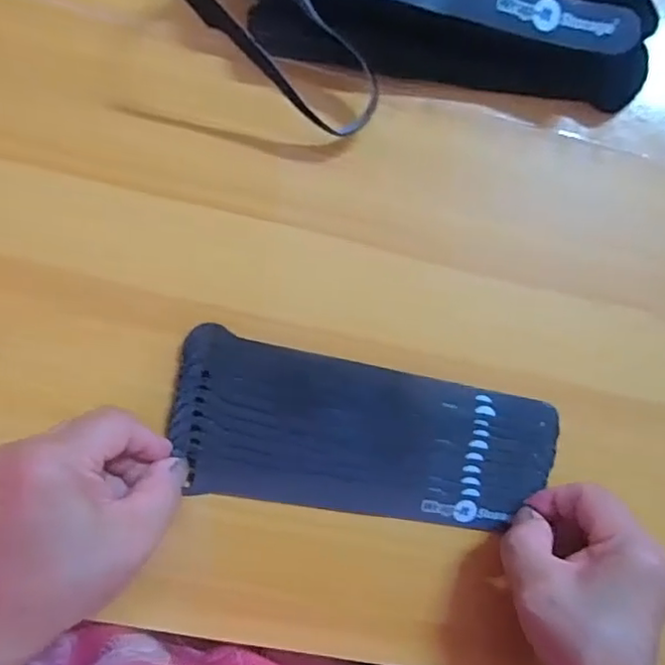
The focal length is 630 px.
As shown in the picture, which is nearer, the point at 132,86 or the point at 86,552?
the point at 86,552

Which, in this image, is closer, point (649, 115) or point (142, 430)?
point (142, 430)

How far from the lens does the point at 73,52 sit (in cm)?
33.3

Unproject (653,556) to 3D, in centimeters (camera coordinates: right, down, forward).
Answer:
(14.4, 10.0, 26.6)

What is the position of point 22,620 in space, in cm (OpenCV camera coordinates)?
(-12.4, 11.6, 24.1)

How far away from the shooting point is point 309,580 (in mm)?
364

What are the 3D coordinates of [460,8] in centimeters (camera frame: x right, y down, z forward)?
(6.0, -14.8, 32.3)

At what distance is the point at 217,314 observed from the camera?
35.2 centimetres

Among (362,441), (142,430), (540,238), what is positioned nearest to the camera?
(142,430)

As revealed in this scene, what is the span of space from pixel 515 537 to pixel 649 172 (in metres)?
0.212

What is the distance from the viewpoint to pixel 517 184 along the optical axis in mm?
354

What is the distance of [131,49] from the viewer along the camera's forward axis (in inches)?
13.42

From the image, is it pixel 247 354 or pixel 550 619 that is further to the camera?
pixel 247 354

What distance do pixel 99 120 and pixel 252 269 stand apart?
101 millimetres

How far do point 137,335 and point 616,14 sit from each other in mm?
280

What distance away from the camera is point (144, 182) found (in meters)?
0.344

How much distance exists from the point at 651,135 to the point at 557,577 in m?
0.240

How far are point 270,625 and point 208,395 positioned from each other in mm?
138

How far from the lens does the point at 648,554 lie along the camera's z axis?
26.7cm

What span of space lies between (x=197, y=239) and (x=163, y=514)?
5.73 inches

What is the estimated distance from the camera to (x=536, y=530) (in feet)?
0.974

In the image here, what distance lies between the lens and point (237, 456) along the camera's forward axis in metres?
0.320

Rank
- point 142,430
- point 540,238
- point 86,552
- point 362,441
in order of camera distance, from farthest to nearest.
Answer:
point 540,238, point 362,441, point 142,430, point 86,552
